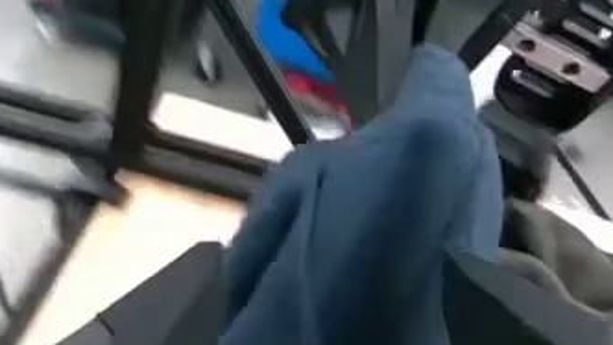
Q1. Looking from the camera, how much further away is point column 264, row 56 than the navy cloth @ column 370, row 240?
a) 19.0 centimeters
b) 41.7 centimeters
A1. b) 41.7 centimeters

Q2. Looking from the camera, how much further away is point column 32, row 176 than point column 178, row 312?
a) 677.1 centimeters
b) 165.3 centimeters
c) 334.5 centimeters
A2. b) 165.3 centimeters

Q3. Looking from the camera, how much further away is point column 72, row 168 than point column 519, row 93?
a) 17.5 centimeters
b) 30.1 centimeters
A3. b) 30.1 centimeters

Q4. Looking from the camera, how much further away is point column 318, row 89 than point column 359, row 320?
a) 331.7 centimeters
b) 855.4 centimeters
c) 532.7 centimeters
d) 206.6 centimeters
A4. d) 206.6 centimeters

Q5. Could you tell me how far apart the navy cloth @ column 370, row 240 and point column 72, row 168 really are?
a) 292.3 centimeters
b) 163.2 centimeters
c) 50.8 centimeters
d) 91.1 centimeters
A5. c) 50.8 centimeters

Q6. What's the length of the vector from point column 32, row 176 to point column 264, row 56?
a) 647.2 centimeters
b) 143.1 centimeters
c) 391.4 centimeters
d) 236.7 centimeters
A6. b) 143.1 centimeters

